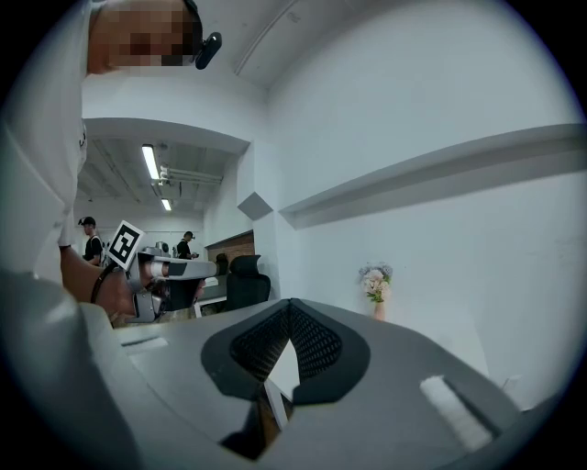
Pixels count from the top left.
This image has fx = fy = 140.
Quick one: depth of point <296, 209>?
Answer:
1099 mm
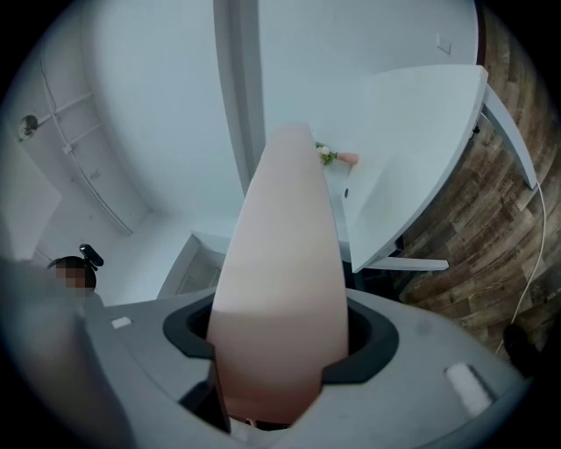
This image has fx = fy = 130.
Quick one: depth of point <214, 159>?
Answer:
772 mm
